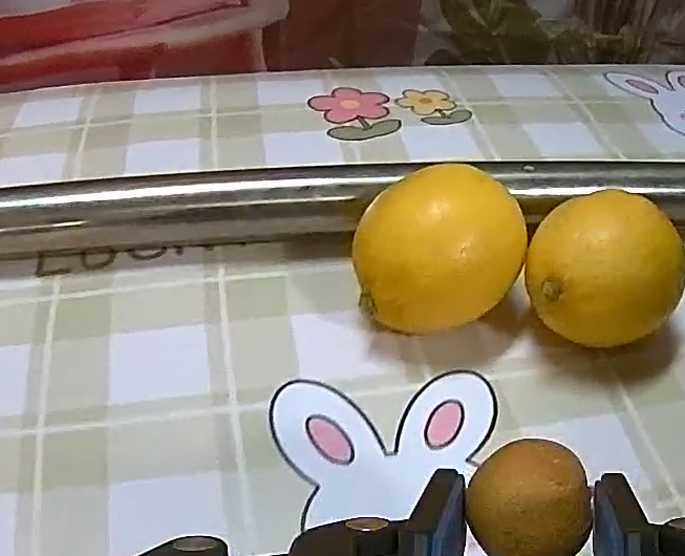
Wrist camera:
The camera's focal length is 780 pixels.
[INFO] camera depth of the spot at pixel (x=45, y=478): 228 mm
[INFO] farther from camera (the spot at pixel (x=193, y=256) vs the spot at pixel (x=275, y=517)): the spot at pixel (x=193, y=256)
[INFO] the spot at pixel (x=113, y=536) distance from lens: 215 mm
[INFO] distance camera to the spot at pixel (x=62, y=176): 343 mm
